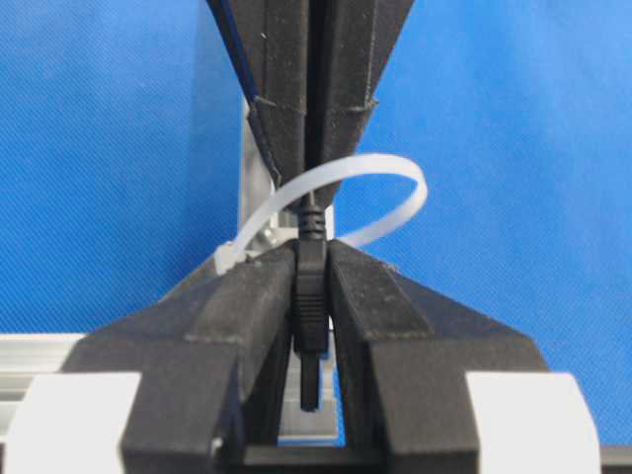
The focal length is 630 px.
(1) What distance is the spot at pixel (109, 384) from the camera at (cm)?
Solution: 6.8
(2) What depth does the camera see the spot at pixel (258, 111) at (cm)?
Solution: 14.4
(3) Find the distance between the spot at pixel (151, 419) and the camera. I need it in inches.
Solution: 2.5
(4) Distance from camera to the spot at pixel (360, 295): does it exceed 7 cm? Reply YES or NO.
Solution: YES
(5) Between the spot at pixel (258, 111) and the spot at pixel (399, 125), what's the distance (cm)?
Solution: 10.5
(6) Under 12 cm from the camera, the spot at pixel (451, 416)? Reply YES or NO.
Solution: YES
